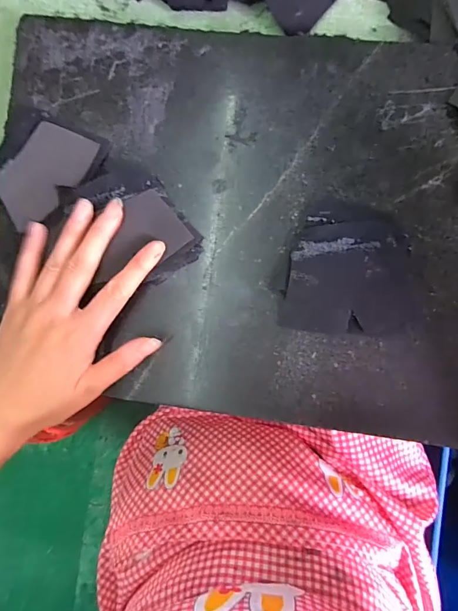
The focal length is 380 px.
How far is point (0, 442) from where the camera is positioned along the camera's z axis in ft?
0.817

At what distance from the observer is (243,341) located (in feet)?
0.974

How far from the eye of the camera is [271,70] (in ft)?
0.971

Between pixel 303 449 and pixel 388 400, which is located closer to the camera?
pixel 388 400

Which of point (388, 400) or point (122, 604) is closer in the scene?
point (388, 400)

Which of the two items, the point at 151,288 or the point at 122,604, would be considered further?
the point at 122,604

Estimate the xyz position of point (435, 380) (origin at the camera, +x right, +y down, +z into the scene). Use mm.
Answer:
(155, 57, 286)

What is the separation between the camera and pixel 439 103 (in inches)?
11.23

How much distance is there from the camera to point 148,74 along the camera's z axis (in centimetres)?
30.3

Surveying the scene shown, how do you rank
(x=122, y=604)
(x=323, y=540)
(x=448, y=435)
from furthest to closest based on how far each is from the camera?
(x=122, y=604)
(x=323, y=540)
(x=448, y=435)

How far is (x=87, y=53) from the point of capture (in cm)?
30.8

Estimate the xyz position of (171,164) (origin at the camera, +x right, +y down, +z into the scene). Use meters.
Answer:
(-0.045, -0.111, 0.300)

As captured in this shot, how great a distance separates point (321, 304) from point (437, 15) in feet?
0.762

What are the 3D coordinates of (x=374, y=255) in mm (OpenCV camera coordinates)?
(107, -37, 282)

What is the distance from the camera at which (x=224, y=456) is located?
0.368 m

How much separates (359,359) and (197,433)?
194mm

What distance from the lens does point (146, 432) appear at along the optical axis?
438mm

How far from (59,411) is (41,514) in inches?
44.51

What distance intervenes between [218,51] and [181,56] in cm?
2.9

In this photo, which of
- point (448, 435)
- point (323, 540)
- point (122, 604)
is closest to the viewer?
point (448, 435)

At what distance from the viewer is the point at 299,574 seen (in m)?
0.300

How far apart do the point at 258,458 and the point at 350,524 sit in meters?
0.101

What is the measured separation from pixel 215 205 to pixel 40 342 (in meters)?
0.163
